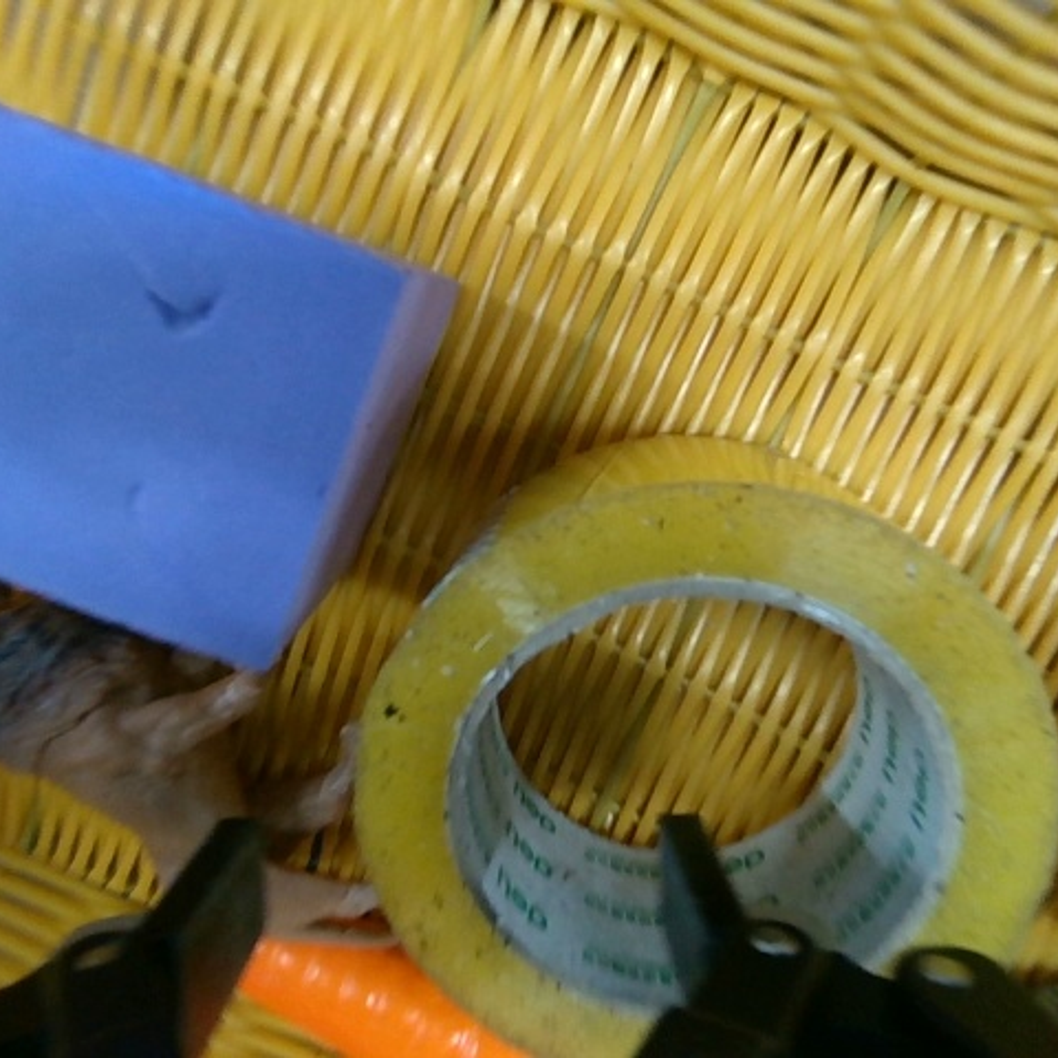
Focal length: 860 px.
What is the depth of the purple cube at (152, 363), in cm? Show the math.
Real span ≈ 6.1 cm
Opposite edges: (61, 602), (218, 193)
Apparent span = √((218 - 61)² + (602 - 193)²) = 438 px
Depth = focal length · real span / apparent span = 860 · 6.1 / 438 = 12.0 cm
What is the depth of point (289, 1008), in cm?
18.4
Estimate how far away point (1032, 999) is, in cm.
9.7
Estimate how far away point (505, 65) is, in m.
0.154
